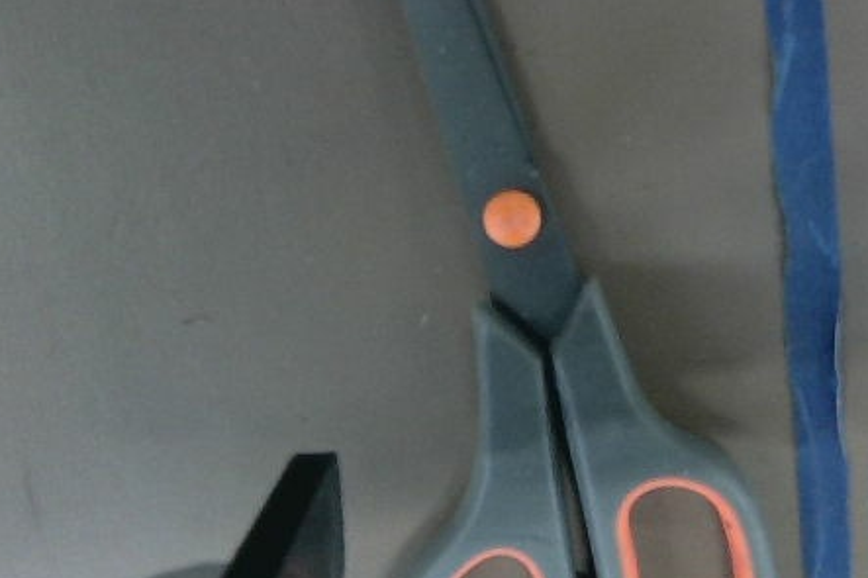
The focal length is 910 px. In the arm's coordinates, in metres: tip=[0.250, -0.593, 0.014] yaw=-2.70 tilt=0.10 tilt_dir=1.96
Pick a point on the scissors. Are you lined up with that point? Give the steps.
Scissors: pixel (553, 365)
Where the gripper would land: (602, 495)
Error right in the picture ≈ -0.009 m
Error up in the picture ≈ 0.024 m
Picture right, in the arm's axes = (cos(yaw), sin(yaw)) = (cos(-2.70), sin(-2.70)) = (-0.904, -0.427)
Picture up, in the arm's axes = (-sin(yaw), cos(yaw)) = (0.427, -0.904)
Move = error right · picture right + error up · picture up = -0.009 · (-0.904, -0.427) + 0.024 · (0.427, -0.904) = (0.018, -0.018) m
Goal = tip + move = (0.250, -0.593) + (0.018, -0.018) = (0.268, -0.611) m
Length of the move = √(0.018² + (-0.018)²) = 0.025 m
Lined up (within 0.02 m)? 0.025 ≥ 0.02, so no
